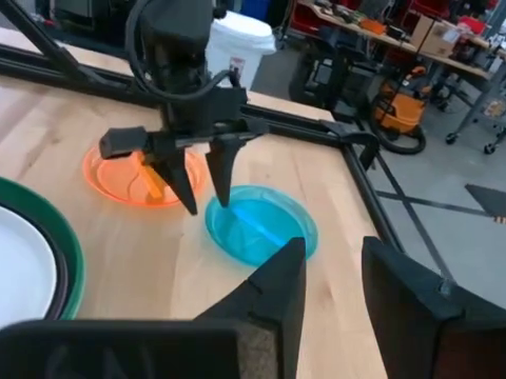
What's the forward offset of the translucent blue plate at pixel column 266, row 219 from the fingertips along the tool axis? About 13.5 in.
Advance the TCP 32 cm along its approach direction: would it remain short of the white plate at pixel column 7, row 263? No.
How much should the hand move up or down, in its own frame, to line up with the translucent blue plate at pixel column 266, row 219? 5.9 in down.
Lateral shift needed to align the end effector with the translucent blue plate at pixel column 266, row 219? 2.2 in left.
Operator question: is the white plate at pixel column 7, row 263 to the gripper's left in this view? Yes.
